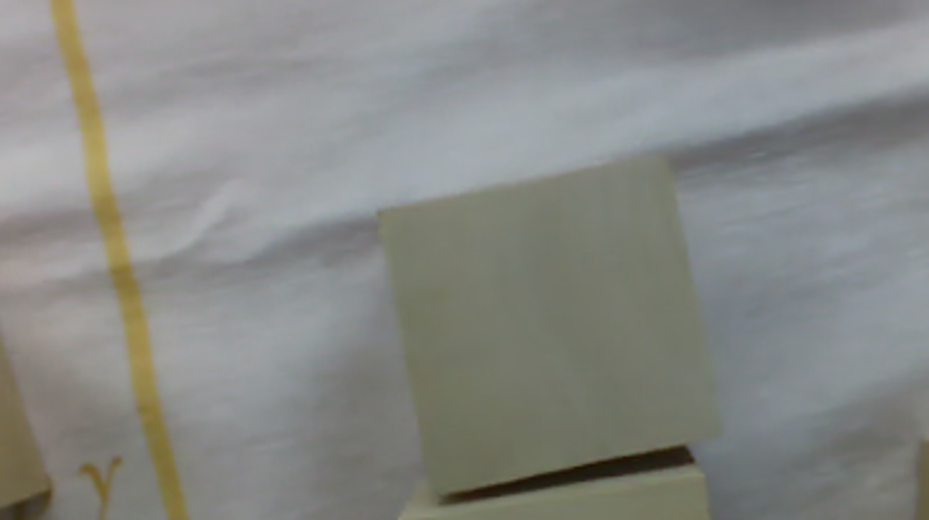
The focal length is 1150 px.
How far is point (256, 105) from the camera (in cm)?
28.4
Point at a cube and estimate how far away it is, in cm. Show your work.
Position in the image: (539, 266)
Edges: (407, 354), (695, 296)
Size in pixels = √((695 - 407)² + (354 - 296)²) = 294 px
Actual size ≈ 5.8 cm
Distance = focal length × actual size / size in pixels = 1150 × 5.8 / 294 = 22.7 cm
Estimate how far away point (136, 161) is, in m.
0.282
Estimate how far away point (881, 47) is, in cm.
29.2
